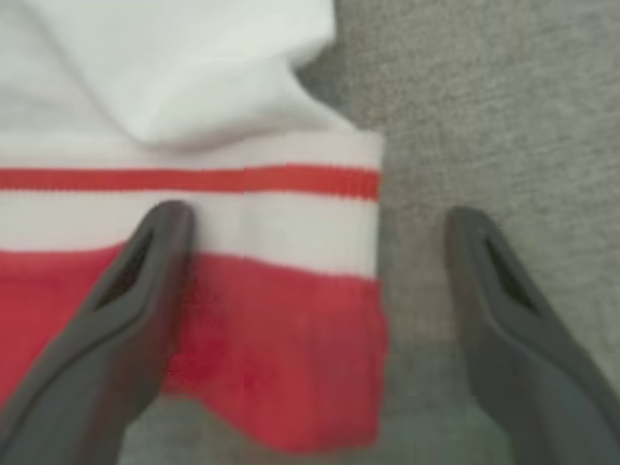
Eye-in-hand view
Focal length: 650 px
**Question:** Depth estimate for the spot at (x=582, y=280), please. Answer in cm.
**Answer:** 9.0 cm, roughly.

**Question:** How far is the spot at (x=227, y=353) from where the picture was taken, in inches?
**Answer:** Maybe 3.9 in.

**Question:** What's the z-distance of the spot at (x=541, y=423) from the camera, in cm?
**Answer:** It's roughly 7.2 cm from the lens.

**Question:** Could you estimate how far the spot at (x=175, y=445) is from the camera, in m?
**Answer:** The depth is 0.101 m.

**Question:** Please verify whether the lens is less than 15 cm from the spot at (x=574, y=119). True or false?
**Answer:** true

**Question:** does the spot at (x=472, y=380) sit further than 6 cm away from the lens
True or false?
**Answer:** true

